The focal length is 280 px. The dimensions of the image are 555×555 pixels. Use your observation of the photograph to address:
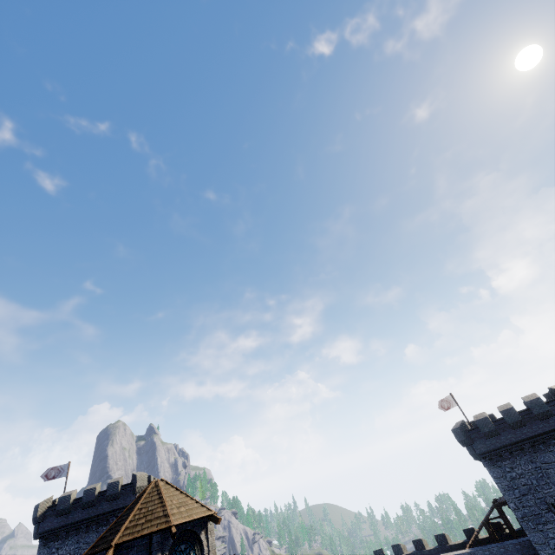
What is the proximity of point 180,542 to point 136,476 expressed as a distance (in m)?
26.5

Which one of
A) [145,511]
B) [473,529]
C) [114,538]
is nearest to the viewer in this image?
[114,538]

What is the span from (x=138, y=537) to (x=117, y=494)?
90.6ft

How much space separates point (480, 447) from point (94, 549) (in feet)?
112

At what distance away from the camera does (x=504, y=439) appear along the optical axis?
92.4ft

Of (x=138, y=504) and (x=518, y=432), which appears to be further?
(x=518, y=432)

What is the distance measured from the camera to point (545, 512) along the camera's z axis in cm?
2516

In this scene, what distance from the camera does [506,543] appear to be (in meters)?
28.1

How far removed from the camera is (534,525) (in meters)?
25.3

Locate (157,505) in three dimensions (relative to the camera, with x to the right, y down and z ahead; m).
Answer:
(-5.99, 11.35, 13.84)

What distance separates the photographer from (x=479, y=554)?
2880 cm

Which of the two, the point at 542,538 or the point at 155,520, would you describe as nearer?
the point at 155,520

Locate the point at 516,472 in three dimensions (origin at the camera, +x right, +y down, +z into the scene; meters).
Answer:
(23.39, 19.06, 27.17)

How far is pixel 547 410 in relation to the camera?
87.6 ft

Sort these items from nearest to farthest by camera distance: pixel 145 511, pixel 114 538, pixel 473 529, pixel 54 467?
pixel 114 538 → pixel 145 511 → pixel 473 529 → pixel 54 467

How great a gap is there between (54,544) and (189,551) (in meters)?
30.5

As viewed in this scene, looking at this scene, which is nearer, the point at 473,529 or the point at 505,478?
the point at 505,478

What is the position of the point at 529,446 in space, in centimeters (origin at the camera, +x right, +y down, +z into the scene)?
(2474, 1656, 2725)

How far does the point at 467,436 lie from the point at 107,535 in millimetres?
33357

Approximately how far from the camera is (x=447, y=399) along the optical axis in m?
37.5

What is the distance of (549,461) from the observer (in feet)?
85.7

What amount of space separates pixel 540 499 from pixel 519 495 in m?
1.55

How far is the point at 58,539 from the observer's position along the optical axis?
30234 mm
